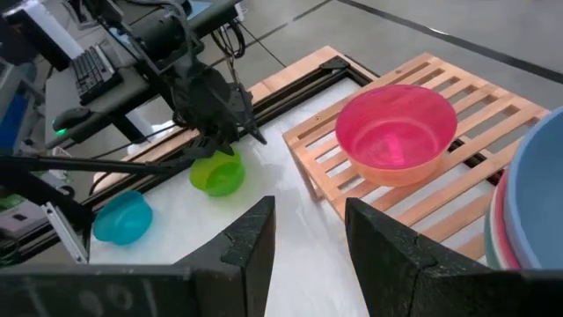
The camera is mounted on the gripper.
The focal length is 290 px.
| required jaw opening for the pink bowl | 12 centimetres |
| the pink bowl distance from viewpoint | 33 centimetres |
